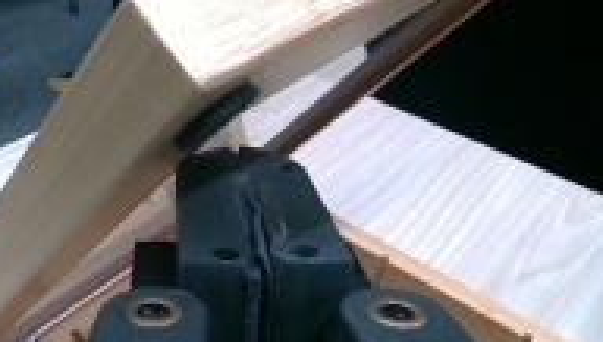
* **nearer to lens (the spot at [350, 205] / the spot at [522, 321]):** the spot at [522, 321]
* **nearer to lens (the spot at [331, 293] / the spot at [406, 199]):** the spot at [331, 293]
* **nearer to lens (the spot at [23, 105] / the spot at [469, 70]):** the spot at [469, 70]
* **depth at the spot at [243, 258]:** 0.079 m
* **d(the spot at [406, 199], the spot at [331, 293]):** 0.445 m
